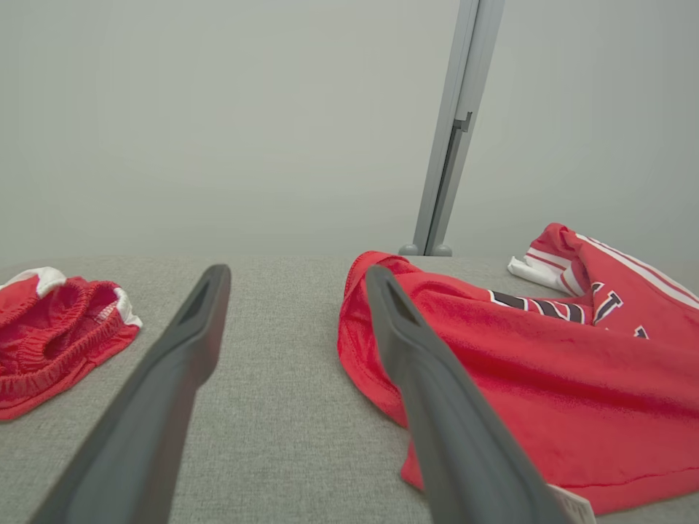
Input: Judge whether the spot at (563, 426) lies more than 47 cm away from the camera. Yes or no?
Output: No.
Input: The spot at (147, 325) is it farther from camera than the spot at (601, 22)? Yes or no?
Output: No.
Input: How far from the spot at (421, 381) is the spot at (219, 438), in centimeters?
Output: Approx. 17.5 cm.
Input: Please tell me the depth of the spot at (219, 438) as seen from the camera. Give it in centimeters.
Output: Approx. 20.2 cm.
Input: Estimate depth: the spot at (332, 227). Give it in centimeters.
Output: Approx. 72.2 cm.
